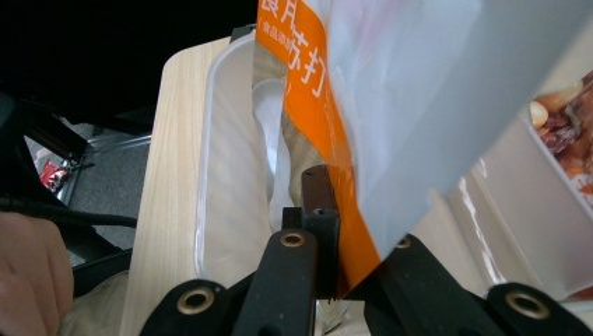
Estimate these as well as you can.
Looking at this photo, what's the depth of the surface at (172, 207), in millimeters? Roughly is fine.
229 millimetres
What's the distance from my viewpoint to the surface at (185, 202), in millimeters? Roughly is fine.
229 millimetres
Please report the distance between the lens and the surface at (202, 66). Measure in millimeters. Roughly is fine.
309 millimetres
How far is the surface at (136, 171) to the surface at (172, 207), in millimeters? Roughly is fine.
976 millimetres
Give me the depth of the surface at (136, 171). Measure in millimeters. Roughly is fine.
1081 millimetres
